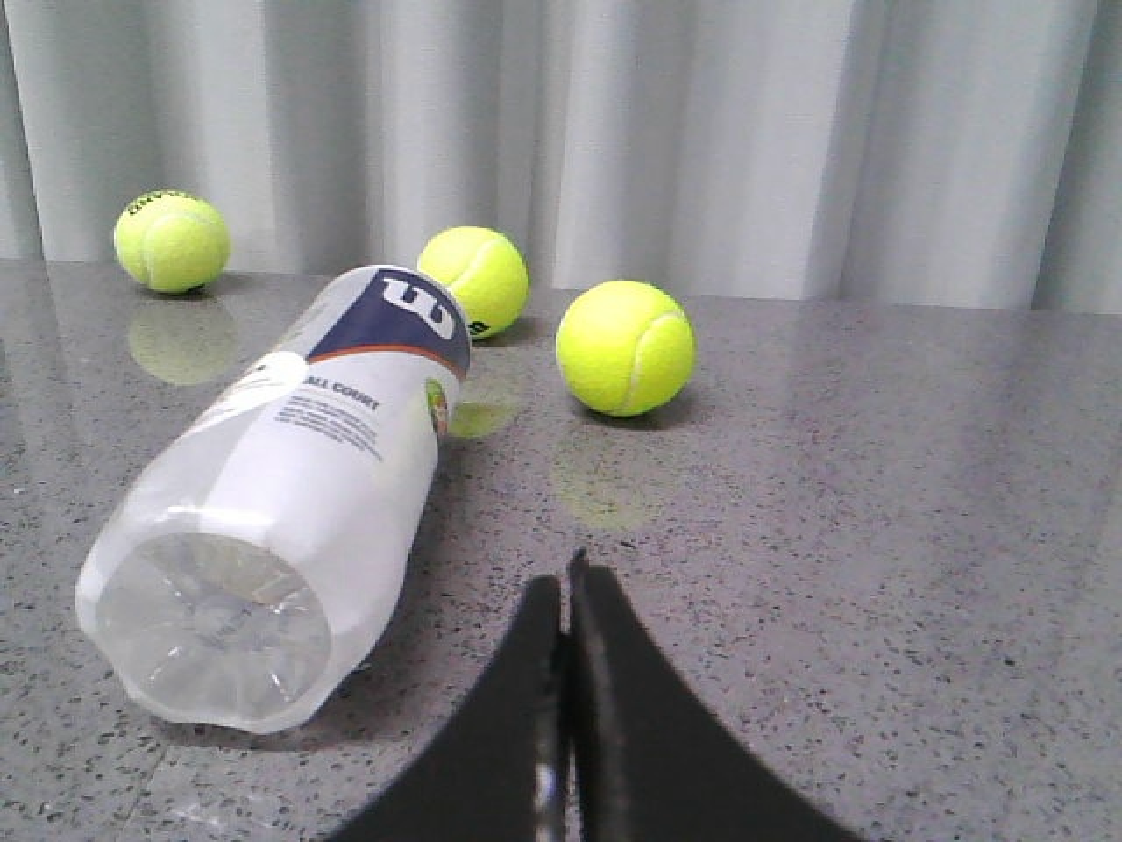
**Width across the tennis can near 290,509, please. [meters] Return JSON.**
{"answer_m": 0.07}

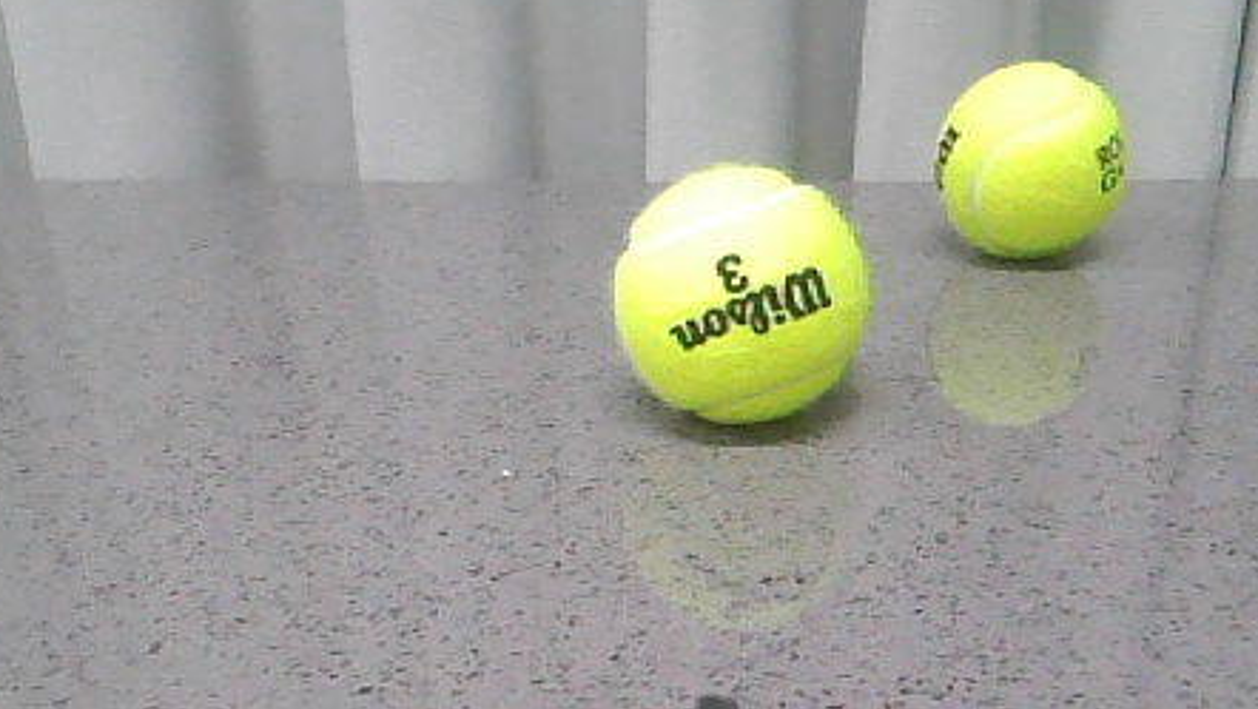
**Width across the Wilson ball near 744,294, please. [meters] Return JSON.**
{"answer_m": 0.07}

